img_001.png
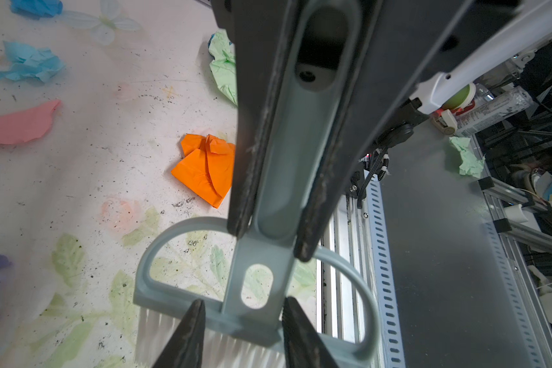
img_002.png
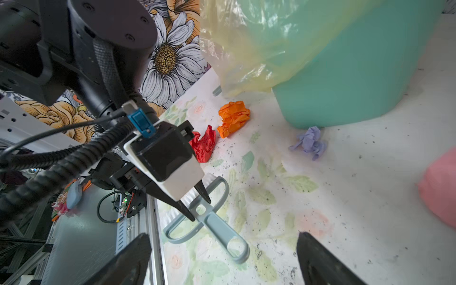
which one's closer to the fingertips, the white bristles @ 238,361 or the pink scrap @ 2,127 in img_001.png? The white bristles
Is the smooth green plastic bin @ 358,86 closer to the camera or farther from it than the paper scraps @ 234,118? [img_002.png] Closer
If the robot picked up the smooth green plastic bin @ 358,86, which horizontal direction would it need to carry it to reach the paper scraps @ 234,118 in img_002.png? Left
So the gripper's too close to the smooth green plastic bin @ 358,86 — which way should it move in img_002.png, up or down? Down
